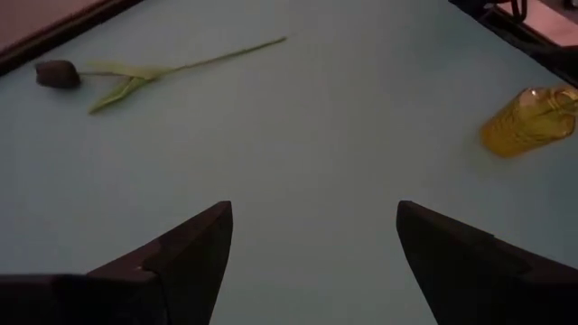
To make space for a caption beside the yellow vase at (530, 122), away from the dark tulip at (58, 74), should the image be padded on the right or left edge?

Right

If the wrist camera were rolled a half turn about its viewing axis before the shot, which side of the dark tulip at (58, 74) would the yellow vase at (530, 122) appear on, right or left?

Left

